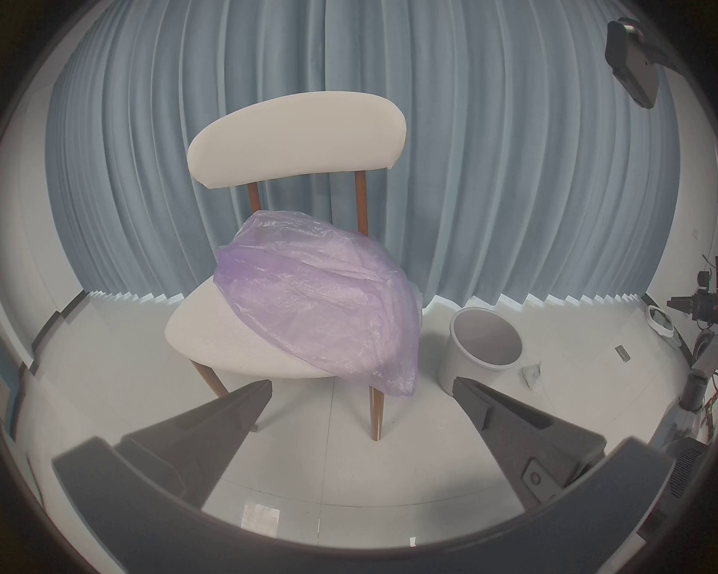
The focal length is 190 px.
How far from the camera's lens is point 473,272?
75.2 centimetres

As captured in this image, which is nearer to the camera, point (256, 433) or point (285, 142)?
point (285, 142)

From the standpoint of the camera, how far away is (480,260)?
725 millimetres

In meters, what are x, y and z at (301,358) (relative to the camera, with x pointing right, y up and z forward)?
(-0.061, -0.077, 0.197)

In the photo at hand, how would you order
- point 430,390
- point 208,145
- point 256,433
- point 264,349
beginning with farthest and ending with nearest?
point 430,390 → point 256,433 → point 208,145 → point 264,349

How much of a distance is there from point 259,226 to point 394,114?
32.6 centimetres

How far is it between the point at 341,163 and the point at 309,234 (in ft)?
0.559

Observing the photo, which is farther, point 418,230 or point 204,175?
point 418,230

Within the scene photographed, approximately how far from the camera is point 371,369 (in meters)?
0.188

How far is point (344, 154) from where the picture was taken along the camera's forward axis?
340 millimetres

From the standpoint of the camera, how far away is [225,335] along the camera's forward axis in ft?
0.732

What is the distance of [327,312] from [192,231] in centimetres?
94.2

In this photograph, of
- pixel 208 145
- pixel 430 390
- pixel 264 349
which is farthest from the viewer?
pixel 430 390

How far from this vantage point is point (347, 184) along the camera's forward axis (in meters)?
0.575

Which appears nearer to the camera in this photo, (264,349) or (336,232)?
(264,349)

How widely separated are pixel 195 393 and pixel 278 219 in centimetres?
69.9

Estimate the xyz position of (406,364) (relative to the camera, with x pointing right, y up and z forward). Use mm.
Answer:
(52, -83, 197)

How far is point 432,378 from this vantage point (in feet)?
2.092

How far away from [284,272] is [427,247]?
609mm

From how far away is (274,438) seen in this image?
0.430 metres

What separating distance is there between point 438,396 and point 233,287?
2.224ft

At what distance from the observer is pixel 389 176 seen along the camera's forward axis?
0.554m

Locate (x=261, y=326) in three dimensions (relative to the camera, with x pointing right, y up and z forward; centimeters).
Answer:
(-11.8, -4.7, 21.7)
